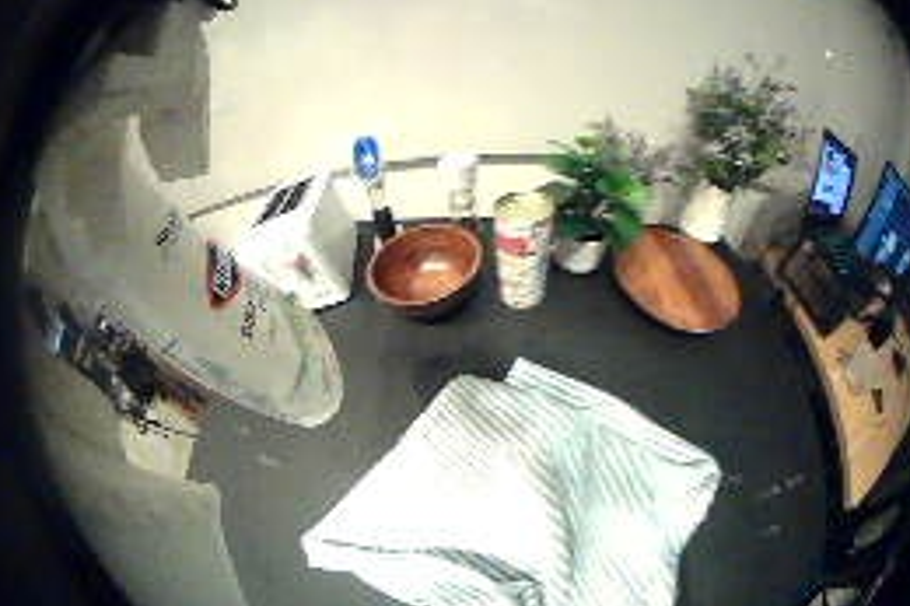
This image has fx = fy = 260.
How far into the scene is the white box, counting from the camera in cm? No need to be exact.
About 35 cm from the camera.
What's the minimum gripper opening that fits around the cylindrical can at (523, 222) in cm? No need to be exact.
About 7 cm.
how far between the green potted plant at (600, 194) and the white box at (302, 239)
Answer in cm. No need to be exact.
My estimate is 47 cm.
